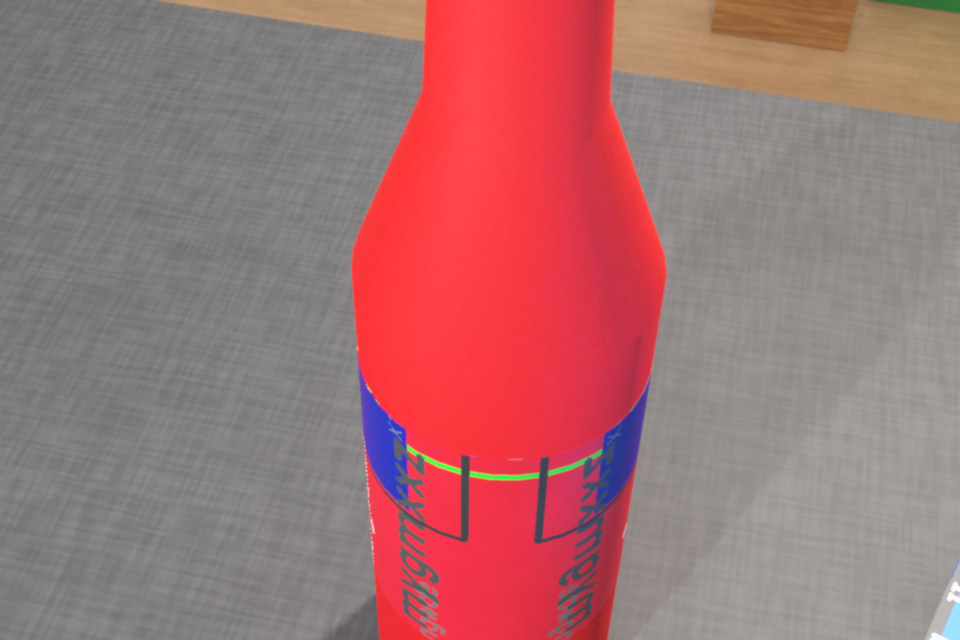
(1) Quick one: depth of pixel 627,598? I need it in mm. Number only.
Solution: 377
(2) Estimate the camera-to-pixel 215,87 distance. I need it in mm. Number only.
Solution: 519
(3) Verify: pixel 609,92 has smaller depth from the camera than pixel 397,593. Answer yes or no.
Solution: Yes
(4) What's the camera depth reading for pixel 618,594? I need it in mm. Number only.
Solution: 378
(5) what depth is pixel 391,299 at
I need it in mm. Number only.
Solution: 251
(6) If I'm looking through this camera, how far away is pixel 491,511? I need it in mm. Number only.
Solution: 277
